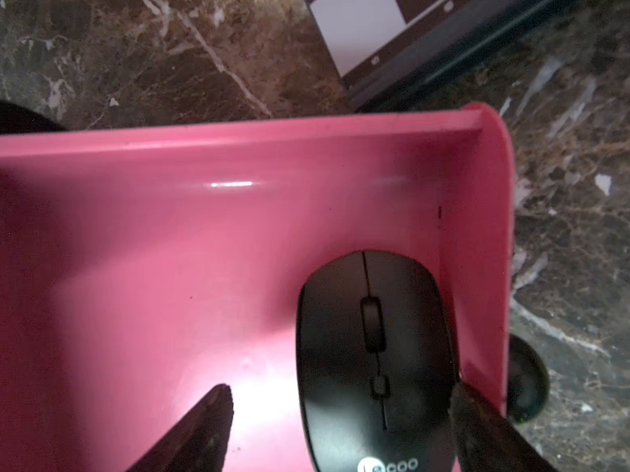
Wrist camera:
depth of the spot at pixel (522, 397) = 8.5 centimetres
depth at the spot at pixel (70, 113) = 22.7 centimetres
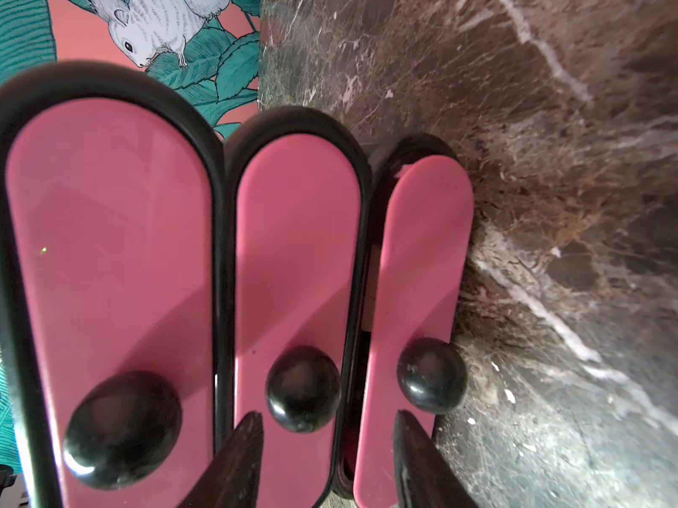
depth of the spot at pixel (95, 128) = 7.5 centimetres
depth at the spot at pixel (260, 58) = 55.1 centimetres
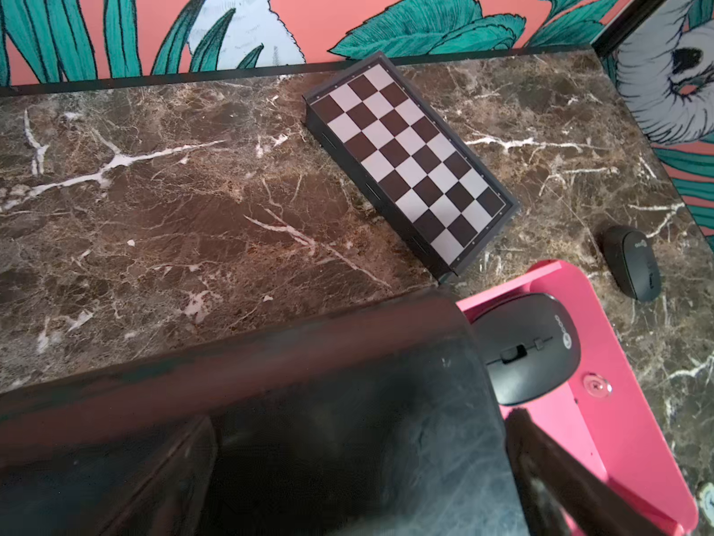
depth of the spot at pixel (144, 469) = 7.2 centimetres
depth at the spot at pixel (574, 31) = 52.6 centimetres
